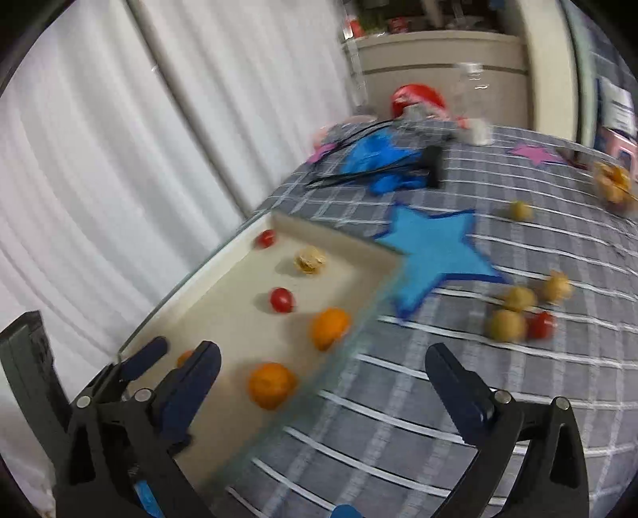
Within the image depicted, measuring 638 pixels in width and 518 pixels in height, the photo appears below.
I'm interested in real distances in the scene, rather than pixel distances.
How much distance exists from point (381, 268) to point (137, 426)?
0.210m

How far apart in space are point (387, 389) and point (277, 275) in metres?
0.167

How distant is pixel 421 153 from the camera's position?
28.7 centimetres

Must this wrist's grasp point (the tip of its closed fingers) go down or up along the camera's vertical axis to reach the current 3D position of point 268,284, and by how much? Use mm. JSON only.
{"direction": "up", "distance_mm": 23}

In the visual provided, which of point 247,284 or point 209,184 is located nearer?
point 247,284

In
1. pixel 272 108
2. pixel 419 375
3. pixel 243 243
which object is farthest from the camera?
pixel 272 108

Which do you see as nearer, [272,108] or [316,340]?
[316,340]

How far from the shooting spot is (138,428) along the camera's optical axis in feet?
0.148

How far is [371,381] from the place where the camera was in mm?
166

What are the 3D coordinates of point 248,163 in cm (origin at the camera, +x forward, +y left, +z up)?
(71.2, 23.5, 35.2)

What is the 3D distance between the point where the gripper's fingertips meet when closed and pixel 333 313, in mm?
50

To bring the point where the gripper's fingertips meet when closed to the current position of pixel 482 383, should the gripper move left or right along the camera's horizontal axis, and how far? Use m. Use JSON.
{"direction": "right", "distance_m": 0.056}

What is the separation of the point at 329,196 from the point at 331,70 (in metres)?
1.272

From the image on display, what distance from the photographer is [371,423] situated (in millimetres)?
145

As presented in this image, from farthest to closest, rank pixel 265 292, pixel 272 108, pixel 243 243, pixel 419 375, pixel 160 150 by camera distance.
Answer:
pixel 272 108 > pixel 160 150 > pixel 243 243 > pixel 265 292 > pixel 419 375

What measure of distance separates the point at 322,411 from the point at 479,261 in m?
0.190

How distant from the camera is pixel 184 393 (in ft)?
0.229

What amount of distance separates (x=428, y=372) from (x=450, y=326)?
88 millimetres

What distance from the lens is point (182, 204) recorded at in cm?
57.0

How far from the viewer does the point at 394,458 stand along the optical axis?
4.81 inches

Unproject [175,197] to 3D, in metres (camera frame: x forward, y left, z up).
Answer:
(0.548, 0.387, 0.199)

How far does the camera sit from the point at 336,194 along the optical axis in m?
0.350

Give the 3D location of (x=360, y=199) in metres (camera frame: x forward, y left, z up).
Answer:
(0.323, -0.054, 0.101)

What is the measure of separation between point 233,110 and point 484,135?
684mm

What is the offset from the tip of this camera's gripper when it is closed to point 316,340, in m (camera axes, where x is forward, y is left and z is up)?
(0.048, 0.004, -0.014)

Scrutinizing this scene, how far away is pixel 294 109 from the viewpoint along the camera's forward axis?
817 millimetres
